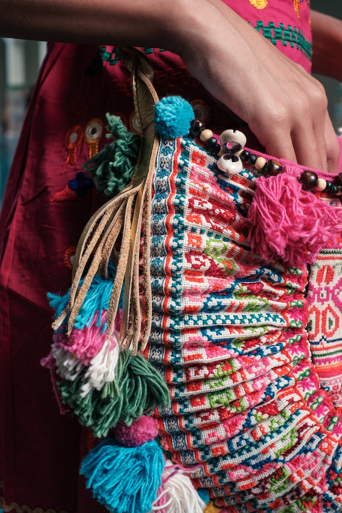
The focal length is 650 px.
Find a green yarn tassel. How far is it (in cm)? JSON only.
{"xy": [117, 395], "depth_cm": 41.5}
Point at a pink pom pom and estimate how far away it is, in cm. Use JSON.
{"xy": [137, 432], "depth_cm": 43.9}
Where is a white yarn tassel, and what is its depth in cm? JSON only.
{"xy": [102, 365], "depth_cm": 40.5}
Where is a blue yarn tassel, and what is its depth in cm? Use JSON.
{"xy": [89, 301], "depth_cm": 42.1}
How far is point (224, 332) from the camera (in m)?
0.434
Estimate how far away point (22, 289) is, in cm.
54.8
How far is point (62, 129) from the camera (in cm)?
54.7
